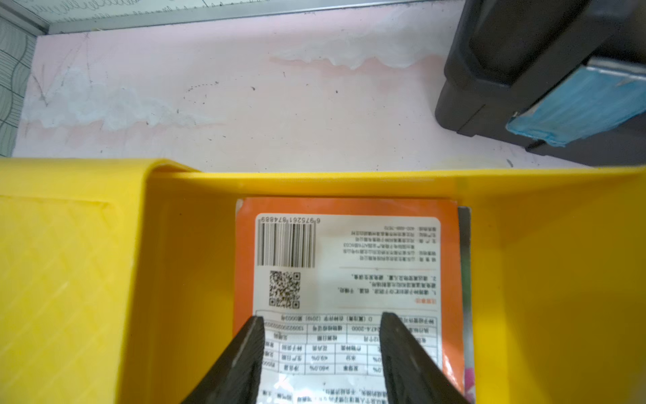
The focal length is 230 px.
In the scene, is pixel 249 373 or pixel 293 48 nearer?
pixel 249 373

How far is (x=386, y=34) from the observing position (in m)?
0.292

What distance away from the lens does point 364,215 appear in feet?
0.387

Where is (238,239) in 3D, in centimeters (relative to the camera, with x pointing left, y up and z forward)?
(4.3, -2.1, 11.9)

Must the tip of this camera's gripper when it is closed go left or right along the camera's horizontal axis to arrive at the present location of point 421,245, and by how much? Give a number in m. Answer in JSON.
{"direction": "right", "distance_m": 0.052}

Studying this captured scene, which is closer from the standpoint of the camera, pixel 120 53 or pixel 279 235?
pixel 279 235

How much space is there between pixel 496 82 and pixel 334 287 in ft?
0.531

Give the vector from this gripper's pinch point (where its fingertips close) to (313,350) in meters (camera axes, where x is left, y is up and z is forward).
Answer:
(0.004, -0.019, 0.016)

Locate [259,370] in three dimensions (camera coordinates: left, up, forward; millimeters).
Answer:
(24, -64, 90)

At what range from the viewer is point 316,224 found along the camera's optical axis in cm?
11.8

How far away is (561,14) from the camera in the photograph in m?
0.108

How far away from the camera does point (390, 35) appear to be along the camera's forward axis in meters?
0.290

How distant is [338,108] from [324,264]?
22.6 cm

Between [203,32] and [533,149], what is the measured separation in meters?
0.462

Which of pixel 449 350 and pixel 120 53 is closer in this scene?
pixel 449 350

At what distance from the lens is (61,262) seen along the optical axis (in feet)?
0.240

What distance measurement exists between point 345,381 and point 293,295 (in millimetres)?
45

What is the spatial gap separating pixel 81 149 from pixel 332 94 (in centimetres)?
42.9

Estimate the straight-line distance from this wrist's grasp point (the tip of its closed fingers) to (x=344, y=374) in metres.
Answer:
0.034

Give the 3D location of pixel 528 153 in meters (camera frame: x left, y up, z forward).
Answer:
(-0.223, 0.044, 0.241)

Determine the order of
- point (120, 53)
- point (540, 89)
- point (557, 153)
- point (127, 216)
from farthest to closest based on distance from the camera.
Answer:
point (120, 53) > point (557, 153) > point (540, 89) > point (127, 216)

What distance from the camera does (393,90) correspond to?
281 mm

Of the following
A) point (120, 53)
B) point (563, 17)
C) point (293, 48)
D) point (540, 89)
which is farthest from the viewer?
point (120, 53)

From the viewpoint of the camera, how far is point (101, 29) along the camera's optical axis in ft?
1.359

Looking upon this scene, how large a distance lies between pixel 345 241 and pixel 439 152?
20.3cm

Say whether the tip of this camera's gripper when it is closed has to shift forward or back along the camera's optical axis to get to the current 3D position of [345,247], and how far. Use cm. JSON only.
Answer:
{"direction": "forward", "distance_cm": 2.3}

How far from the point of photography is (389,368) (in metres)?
0.087
